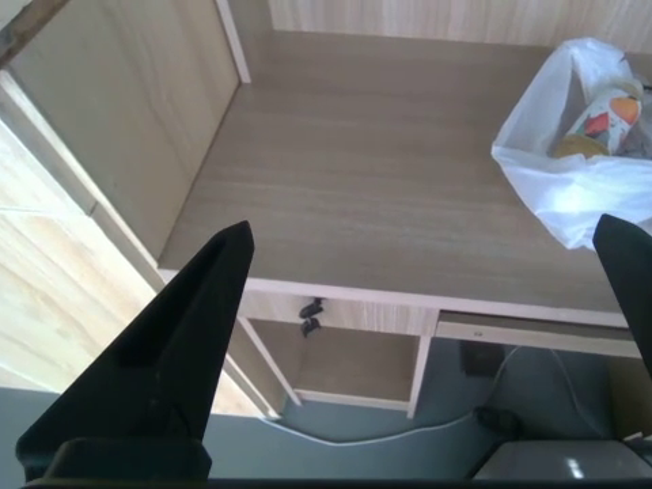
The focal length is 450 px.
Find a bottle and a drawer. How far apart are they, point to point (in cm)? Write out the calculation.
Bottle: pixel (599, 131), depth ~ 52.7 cm
Drawer: pixel (269, 306), depth ~ 55.7 cm
Gap in the image plane ~ 45.1 cm
Depth gap = 55.7 - 52.7 = 3.0 cm
Total distance = sqrt(gap in the image plane**2 + depth gap**2) = sqrt(45.1**2 + 3.0**2) = 45.2 cm
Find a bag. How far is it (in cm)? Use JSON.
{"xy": [629, 185], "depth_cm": 41.0}
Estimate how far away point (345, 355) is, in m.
1.043
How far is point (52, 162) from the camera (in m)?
0.340
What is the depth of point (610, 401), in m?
1.098
